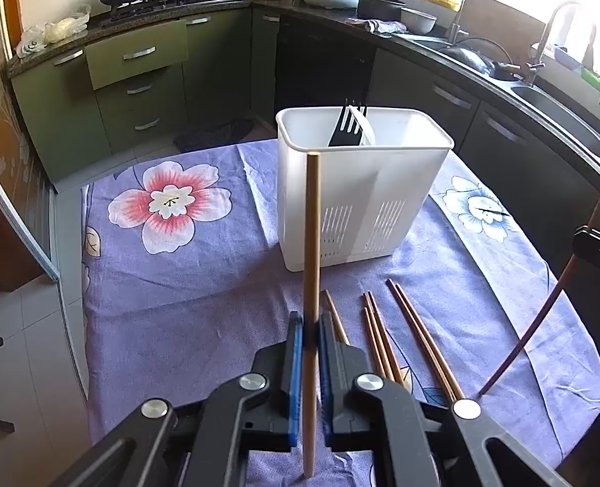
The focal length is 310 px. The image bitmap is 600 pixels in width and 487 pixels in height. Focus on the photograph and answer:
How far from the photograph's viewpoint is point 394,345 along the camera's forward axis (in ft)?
0.925

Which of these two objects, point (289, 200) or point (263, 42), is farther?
point (263, 42)

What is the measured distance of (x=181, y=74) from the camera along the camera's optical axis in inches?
52.91

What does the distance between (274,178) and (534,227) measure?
27.76 inches

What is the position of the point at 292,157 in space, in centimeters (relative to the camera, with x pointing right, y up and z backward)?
(-0.5, 6.0, -21.1)

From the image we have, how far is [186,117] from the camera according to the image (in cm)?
157.1

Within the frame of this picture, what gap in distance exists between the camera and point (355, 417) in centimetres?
6.8

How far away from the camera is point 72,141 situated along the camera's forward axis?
1.218 meters

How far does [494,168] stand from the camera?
2.326ft

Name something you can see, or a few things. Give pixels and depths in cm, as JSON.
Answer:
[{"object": "light chopstick", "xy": [311, 228], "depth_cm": 12.3}, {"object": "counter", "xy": [190, 283], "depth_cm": 30.6}, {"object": "white holder", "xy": [362, 197], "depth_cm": 25.4}]

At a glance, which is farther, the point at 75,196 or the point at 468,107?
the point at 75,196

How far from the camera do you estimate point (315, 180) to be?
118 millimetres

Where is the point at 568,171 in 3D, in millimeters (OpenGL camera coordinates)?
(635, 174, -516)

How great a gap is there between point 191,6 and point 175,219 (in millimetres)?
1380

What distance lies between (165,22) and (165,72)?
10.86 inches

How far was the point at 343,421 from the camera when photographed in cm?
6.6

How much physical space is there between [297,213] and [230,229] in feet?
0.423

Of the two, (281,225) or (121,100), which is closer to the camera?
(281,225)
